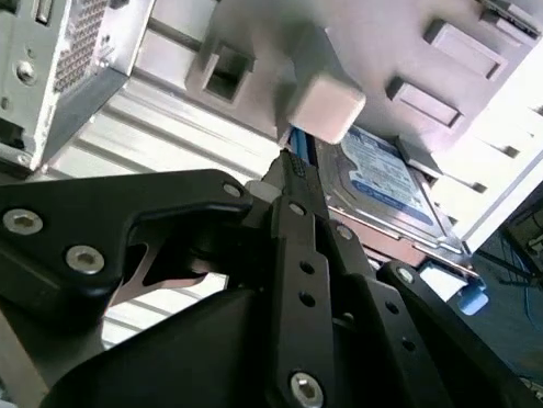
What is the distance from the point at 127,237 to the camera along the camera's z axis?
8.6 cm

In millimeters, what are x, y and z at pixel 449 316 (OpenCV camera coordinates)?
(45, 29, 111)

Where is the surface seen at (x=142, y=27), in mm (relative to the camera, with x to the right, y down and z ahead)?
(-93, -126, 309)

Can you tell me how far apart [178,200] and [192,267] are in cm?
2.0

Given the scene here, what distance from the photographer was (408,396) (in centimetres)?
7.4

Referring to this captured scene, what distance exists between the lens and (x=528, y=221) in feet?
4.313

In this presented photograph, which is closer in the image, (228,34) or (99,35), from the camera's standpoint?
(99,35)

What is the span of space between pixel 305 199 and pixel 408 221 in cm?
12.6

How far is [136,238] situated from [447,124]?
0.304 metres

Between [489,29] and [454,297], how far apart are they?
0.195 meters

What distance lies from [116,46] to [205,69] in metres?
0.072

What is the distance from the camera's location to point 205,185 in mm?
114

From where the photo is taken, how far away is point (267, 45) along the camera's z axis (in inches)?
12.60

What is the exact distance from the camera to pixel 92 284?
0.072m

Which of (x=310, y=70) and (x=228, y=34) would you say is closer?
(x=310, y=70)

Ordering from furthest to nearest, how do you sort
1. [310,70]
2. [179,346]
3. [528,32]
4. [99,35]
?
[528,32] → [99,35] → [310,70] → [179,346]

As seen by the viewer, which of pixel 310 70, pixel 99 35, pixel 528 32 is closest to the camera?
pixel 310 70

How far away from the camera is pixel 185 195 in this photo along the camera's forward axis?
106 mm

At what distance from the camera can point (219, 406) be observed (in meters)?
0.065

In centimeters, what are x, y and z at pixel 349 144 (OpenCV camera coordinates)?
(5.3, -4.1, 30.0)

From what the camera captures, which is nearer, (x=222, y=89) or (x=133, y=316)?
(x=222, y=89)

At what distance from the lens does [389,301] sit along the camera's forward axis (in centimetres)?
10.0
